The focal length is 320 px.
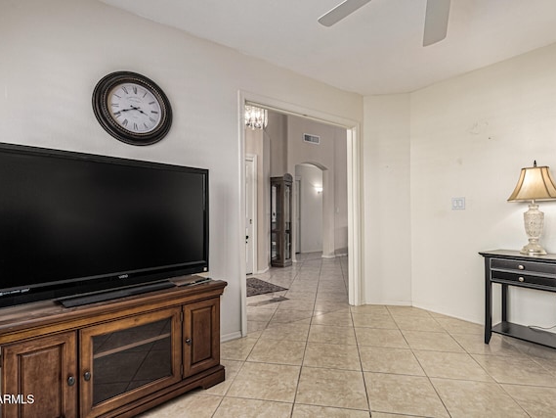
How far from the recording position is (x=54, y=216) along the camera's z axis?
159 centimetres

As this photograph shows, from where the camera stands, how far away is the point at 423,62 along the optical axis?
308 centimetres

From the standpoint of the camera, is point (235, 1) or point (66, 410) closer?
point (66, 410)

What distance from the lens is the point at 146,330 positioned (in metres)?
1.77

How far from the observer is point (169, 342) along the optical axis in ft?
6.14

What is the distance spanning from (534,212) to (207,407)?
2862mm

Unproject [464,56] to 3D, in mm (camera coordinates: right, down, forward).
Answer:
(1748, -1428, 2968)

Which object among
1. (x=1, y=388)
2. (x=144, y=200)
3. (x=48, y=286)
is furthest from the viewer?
(x=144, y=200)

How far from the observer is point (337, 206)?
27.6 feet

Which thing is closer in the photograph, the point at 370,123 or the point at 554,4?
the point at 554,4

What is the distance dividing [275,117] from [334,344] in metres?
5.43

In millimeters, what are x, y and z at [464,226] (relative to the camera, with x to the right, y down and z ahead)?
(1973, 186, 3349)

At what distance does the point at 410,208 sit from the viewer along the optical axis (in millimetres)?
3842

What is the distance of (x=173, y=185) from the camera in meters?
2.07

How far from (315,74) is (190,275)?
2393mm

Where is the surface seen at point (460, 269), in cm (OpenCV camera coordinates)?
(196, 65, 339)

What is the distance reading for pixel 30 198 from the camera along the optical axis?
1.53m

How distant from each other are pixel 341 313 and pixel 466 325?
1237 mm

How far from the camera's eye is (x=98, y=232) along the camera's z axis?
1732 mm

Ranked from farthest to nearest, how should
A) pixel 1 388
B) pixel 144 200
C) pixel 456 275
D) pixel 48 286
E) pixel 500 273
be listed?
pixel 456 275, pixel 500 273, pixel 144 200, pixel 48 286, pixel 1 388

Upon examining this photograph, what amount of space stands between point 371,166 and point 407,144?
1.62ft

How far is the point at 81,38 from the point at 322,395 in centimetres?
276

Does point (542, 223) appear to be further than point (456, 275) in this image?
No
